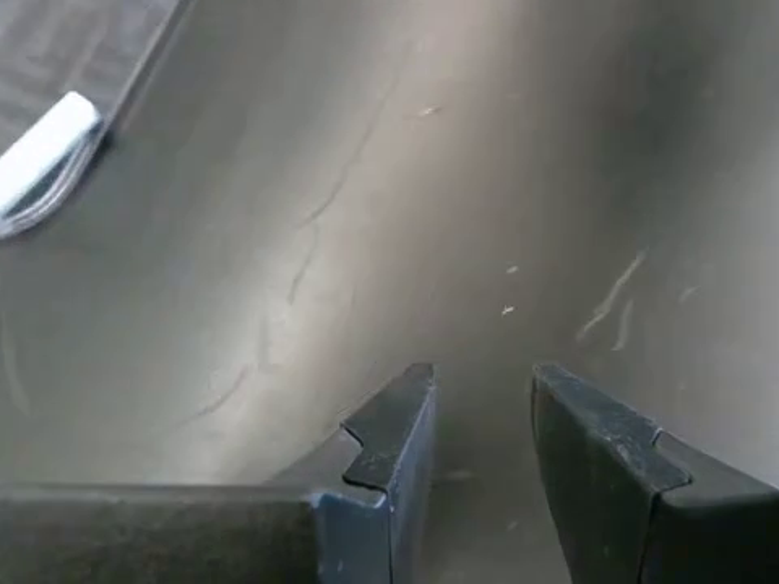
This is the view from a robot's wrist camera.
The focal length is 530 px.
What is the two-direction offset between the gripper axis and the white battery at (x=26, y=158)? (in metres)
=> 0.131 metres to the left; 0.042 metres up
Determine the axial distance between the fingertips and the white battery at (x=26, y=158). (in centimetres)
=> 6.2 centimetres
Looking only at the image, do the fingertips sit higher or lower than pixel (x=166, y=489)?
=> higher
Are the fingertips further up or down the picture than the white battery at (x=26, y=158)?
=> down
